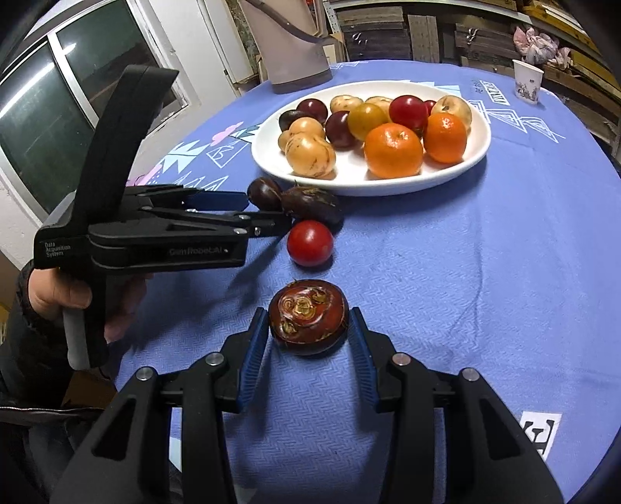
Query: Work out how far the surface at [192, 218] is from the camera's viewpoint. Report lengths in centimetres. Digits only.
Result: 11.9
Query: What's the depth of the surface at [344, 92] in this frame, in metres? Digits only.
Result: 0.289
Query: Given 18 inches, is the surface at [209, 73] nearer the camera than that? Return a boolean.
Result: False
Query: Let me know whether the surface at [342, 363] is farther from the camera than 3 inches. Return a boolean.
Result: True
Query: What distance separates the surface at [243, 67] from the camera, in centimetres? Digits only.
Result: 125.4
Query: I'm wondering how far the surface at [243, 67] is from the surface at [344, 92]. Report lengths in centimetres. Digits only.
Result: 154.5
